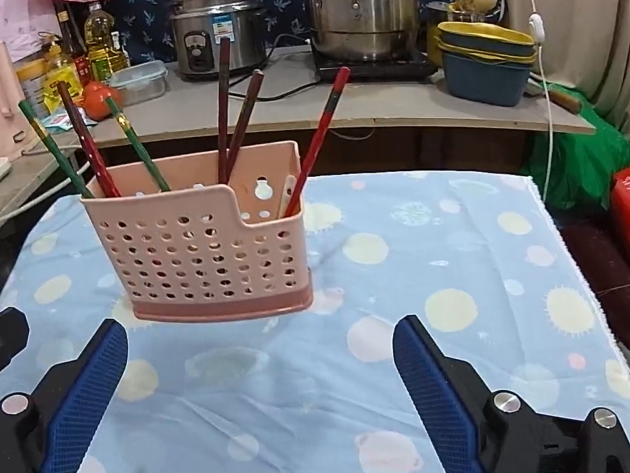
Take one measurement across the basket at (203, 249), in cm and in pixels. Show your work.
Physical size ≈ 15.9 cm
Opposite edges: (187, 155), (209, 321)
Size in the image = √((209 - 187)² + (321 - 155)²) = 167 px
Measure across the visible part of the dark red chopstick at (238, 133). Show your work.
Physical size ≈ 8.9 cm
Opposite edges: (226, 173), (259, 70)
Size in the image = √((259 - 226)² + (173 - 70)²) = 108 px
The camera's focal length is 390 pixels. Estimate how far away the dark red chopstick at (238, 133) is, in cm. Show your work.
Distance = focal length · physical size / size in the image = 390 · 8.9 / 108 = 32.1 cm
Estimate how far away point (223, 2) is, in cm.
83.9
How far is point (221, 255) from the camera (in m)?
0.321
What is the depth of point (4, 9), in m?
0.837
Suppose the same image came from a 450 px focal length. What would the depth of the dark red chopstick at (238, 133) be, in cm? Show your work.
Distance = focal length · physical size / size in the image = 450 · 8.9 / 108 = 37.1 cm
